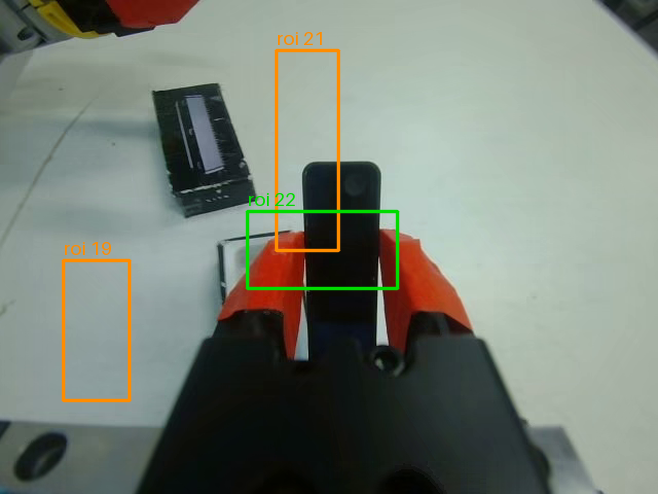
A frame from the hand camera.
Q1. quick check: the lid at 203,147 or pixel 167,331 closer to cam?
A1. pixel 167,331

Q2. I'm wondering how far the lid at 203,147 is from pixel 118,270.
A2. ~10.5 cm

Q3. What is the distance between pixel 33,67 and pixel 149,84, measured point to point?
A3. ~13.4 cm

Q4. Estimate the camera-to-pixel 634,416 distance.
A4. ~18.5 cm

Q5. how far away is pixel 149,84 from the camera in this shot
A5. ~29.7 cm

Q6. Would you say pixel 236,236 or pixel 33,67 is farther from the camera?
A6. pixel 33,67

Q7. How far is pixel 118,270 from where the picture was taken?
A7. ~20.7 cm

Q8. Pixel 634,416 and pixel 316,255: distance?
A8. ~22.6 cm

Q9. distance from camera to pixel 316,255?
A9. ~12.0 cm

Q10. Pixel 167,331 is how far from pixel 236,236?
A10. ~7.9 cm

